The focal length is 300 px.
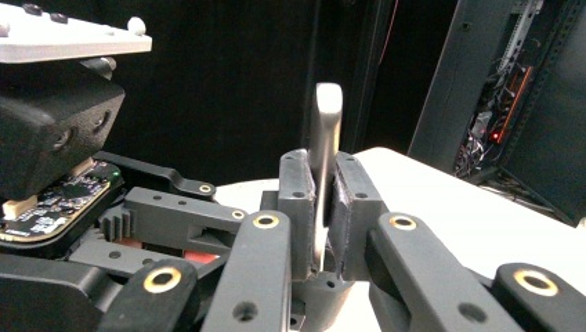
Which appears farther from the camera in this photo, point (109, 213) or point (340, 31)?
point (340, 31)

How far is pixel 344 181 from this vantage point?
8.8 centimetres

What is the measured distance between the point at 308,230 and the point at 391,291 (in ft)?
0.082

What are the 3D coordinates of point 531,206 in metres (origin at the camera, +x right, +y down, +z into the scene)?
(1.284, 0.219, 1.598)

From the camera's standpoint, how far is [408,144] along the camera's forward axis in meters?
1.398

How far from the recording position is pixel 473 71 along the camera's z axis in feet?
4.234

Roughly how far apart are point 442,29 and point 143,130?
3.909 feet

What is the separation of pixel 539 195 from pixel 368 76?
3.492 ft

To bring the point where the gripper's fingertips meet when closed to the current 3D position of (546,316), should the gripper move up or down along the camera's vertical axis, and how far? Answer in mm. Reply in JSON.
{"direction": "down", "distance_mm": 18}

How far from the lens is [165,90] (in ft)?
3.455

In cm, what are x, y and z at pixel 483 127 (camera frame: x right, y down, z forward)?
(108.0, -21.5, 168.9)

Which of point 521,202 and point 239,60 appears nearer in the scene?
point 239,60

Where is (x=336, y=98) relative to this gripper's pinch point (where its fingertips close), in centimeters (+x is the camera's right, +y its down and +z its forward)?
(0.4, -2.6, -2.4)

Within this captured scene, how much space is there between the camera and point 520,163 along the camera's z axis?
164.4cm

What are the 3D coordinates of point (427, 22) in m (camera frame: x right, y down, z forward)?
(0.542, -0.572, 1.193)

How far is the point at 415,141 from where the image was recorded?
4.646 feet

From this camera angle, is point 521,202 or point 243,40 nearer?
point 243,40

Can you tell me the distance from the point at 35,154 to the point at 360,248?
0.087m

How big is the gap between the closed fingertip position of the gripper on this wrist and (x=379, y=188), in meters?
0.406

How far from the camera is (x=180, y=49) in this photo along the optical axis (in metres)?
1.027

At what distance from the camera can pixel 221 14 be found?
105.3 cm

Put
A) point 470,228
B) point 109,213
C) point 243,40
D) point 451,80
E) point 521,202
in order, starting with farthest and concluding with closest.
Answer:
point 521,202
point 451,80
point 243,40
point 470,228
point 109,213

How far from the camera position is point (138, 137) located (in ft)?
3.499

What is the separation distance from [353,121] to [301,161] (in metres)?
1.437

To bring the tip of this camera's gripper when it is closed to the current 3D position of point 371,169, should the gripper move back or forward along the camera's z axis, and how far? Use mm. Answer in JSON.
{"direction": "forward", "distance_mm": 441}

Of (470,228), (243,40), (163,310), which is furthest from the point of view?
(243,40)

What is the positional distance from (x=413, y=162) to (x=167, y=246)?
21.97 inches
